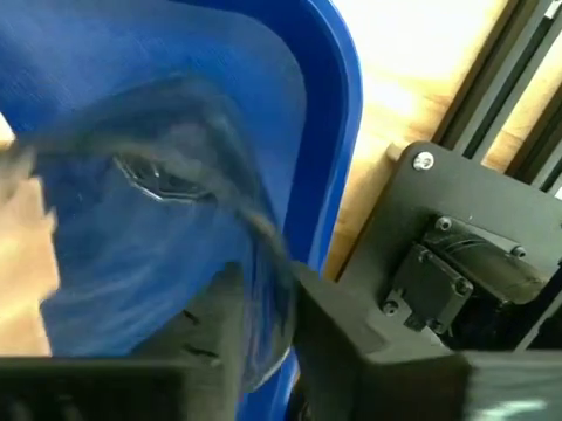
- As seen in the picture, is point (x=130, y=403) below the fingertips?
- yes
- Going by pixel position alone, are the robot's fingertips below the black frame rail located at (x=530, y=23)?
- yes
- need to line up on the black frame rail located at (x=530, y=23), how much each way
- right by 5.1 inches; up by 3.0 inches
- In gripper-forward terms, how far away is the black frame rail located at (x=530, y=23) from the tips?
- 3.9 inches
